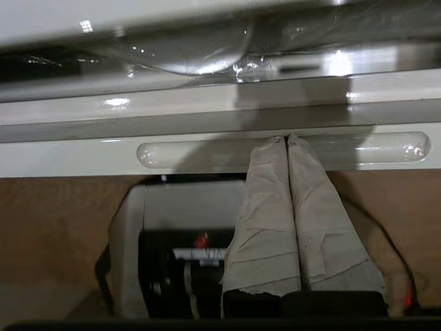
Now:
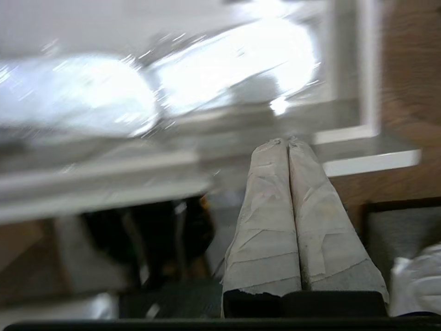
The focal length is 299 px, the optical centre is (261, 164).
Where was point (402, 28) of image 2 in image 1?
out of view
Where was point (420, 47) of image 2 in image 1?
out of view
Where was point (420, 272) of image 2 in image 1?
out of view
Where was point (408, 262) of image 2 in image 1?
out of view
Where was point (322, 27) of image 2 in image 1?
out of view
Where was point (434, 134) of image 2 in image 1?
out of view
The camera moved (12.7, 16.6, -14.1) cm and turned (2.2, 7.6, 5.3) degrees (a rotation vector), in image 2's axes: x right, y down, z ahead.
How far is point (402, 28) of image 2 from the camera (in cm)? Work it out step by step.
Same point in image 1: out of view, so can't triangulate
Depth ~ 78.7 cm
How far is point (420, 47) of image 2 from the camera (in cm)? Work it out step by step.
Same point in image 1: out of view, so can't triangulate
Depth ~ 80.5 cm
